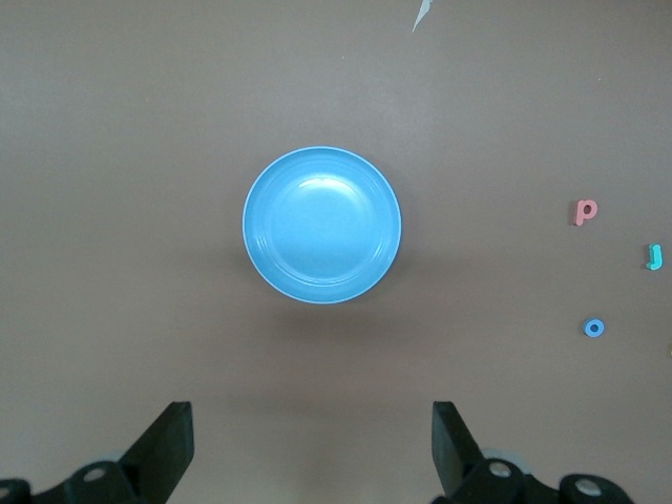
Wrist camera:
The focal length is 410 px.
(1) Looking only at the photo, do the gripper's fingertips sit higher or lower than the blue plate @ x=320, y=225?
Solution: Lower.
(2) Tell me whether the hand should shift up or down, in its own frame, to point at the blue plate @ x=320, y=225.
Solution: Up.
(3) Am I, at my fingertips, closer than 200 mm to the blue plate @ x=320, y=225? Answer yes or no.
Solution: No.
